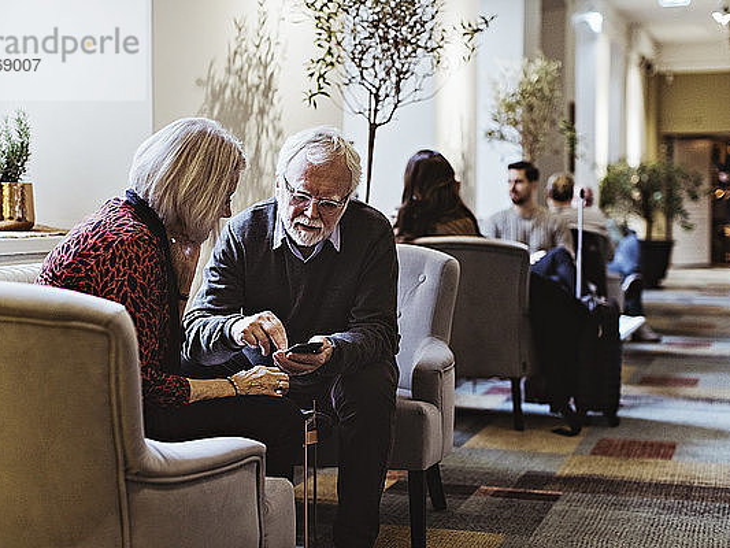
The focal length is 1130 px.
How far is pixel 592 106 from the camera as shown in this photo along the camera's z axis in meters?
12.3

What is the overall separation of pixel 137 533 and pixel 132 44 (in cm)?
223

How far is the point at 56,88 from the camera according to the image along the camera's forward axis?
3.82 meters

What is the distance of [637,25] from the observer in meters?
15.3

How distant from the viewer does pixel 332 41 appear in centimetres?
501

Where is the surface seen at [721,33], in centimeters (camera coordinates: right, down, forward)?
(503, -339, 1607)

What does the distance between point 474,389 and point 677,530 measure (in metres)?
2.68

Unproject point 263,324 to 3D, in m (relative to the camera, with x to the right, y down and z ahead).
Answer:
(-0.25, 0.12, 2.78)

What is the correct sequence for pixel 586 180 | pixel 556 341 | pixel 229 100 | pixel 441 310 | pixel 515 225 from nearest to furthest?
pixel 441 310 < pixel 229 100 < pixel 556 341 < pixel 515 225 < pixel 586 180

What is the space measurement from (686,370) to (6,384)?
19.4 ft

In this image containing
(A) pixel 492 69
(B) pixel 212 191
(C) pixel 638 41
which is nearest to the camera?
(B) pixel 212 191

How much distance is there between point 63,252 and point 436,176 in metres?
3.02

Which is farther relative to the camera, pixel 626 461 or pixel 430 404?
pixel 626 461

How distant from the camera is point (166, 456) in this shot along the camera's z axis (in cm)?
193

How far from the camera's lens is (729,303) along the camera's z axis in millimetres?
11932

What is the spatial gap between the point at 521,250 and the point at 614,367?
746 mm

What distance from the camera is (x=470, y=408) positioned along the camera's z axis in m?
5.68

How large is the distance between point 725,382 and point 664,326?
3032mm

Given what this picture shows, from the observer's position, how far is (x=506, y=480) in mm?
4237

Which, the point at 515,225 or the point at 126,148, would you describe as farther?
the point at 515,225

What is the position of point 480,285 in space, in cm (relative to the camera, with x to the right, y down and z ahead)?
(50, 5, 494)

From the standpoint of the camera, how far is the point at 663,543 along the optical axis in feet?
11.3

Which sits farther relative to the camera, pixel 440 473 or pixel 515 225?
pixel 515 225
